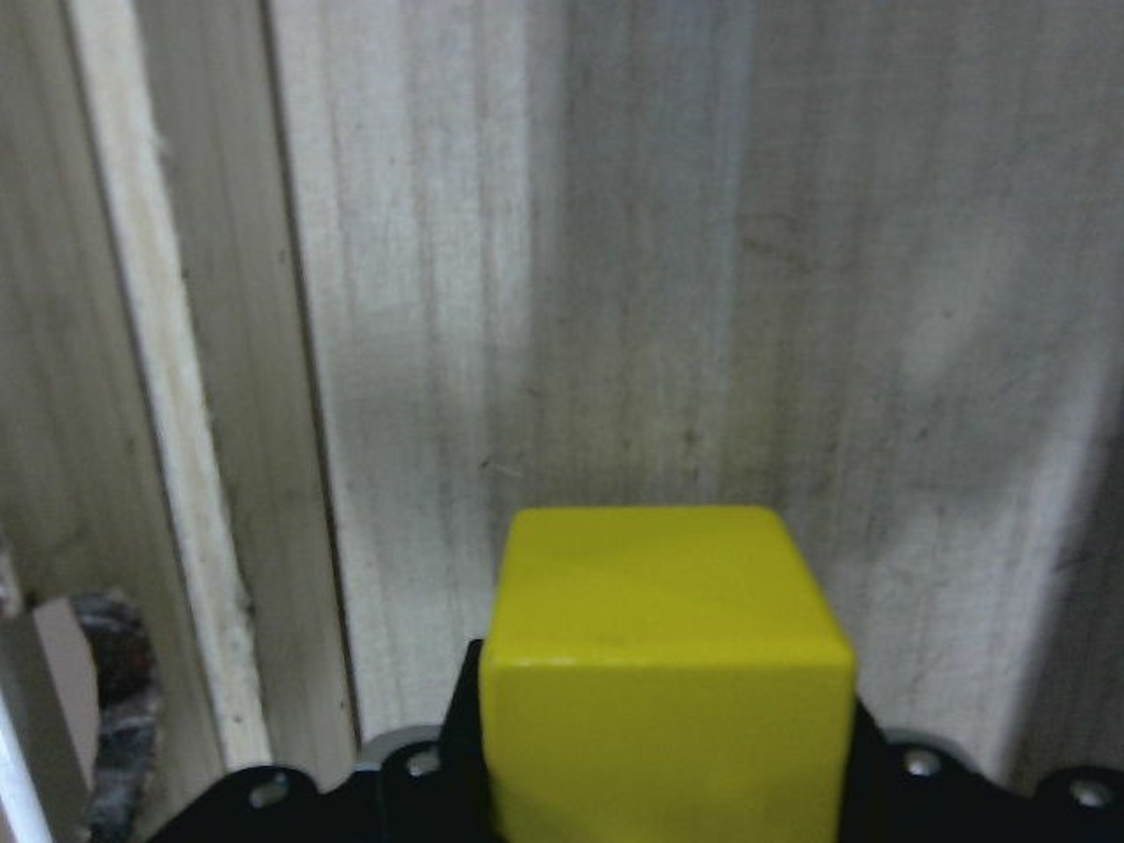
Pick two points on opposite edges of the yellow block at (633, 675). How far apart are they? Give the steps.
Physical span: about 4.9 cm
Opposite edges: (482, 675), (852, 675)
Span in pixels = 852 - 482 = 370 px
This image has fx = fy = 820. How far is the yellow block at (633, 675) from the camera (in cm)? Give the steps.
Distance = focal length * physical span / span in pixels = 820 * 4.9 / 370 = 10.9 cm
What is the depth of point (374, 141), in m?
0.141
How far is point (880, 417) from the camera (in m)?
0.158
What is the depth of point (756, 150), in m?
0.141
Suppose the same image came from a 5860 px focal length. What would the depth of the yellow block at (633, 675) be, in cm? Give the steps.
Distance = focal length * physical span / span in pixels = 5860 * 4.9 / 370 = 77.6 cm
